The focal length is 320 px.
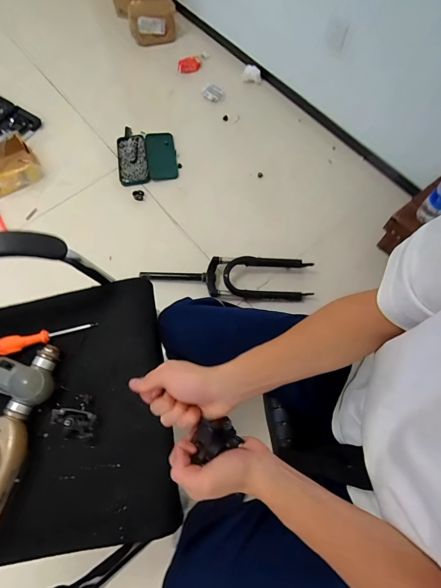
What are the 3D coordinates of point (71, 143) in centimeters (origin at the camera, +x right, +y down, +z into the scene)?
(-64.0, -64.5, 138.5)

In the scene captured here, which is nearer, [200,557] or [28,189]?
[200,557]

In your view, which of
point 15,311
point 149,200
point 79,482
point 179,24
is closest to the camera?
point 79,482

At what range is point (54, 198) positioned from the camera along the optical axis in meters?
1.231

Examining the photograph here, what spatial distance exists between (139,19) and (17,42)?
0.648 m

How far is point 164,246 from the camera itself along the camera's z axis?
1.252m

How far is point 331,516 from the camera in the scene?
1.101 feet

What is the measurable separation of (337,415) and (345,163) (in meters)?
1.179

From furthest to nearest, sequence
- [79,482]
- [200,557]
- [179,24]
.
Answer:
[179,24]
[79,482]
[200,557]

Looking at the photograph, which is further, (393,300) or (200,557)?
(200,557)

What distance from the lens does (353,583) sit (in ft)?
1.046

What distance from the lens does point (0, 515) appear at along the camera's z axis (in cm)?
52.0

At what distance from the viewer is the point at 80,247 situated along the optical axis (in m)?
1.196

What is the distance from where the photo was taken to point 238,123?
1465mm

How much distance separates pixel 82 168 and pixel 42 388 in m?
1.086

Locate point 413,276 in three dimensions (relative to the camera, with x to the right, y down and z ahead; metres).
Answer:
(0.205, -0.019, 0.345)

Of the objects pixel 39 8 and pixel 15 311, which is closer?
pixel 15 311

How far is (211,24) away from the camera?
153.0cm

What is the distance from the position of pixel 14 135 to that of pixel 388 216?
153.5cm

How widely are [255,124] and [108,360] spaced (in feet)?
4.244

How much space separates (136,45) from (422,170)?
1494 millimetres

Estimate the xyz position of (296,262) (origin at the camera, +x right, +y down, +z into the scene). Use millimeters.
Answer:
(271, -112, 1158)

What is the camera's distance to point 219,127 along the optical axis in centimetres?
147.0
